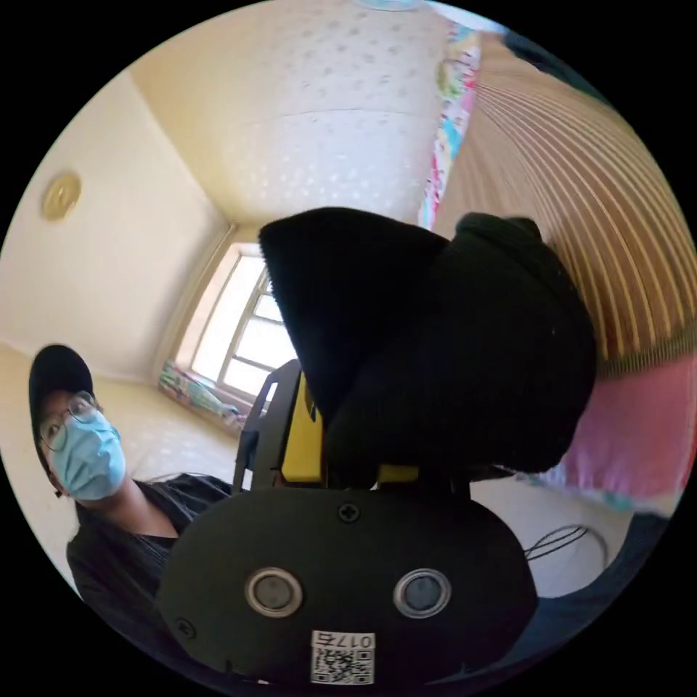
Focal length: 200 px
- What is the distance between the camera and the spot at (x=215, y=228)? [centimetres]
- 224.9 centimetres
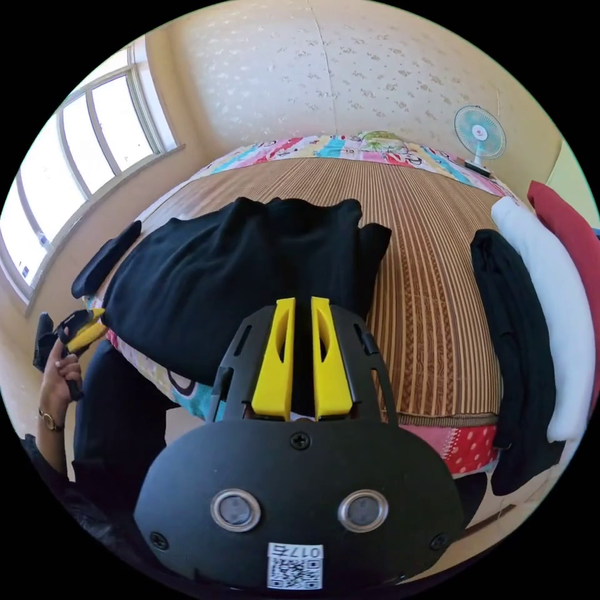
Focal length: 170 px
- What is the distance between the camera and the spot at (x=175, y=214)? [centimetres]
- 56.4 centimetres
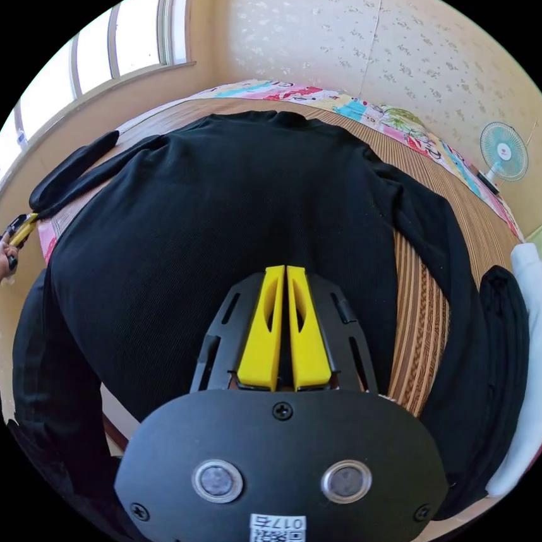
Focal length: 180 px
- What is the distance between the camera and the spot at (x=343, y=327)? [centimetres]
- 7.5 centimetres
